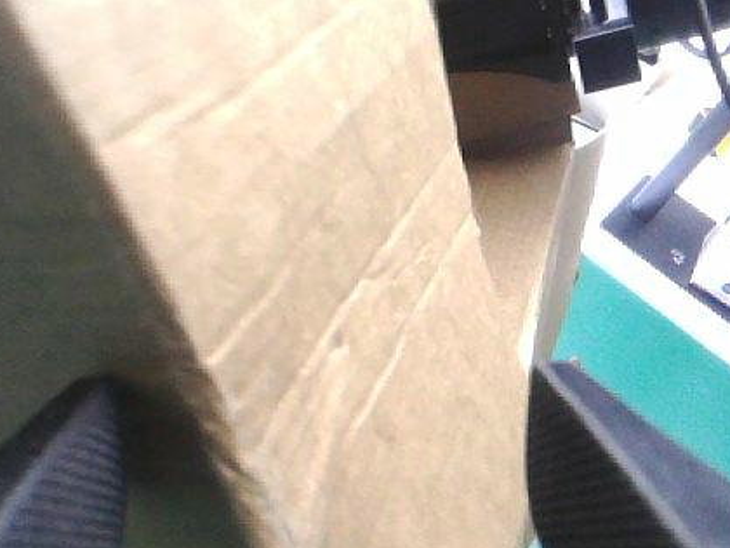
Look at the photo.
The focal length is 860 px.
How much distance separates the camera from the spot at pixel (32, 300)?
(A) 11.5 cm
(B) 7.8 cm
A
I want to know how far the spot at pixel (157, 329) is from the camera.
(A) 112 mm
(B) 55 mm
A
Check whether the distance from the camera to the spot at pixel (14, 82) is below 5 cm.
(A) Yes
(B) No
B
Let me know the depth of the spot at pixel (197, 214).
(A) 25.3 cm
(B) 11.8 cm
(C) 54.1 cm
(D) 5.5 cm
B
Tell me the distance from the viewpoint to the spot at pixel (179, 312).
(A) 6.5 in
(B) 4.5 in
B
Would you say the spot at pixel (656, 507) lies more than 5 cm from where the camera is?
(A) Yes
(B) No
A
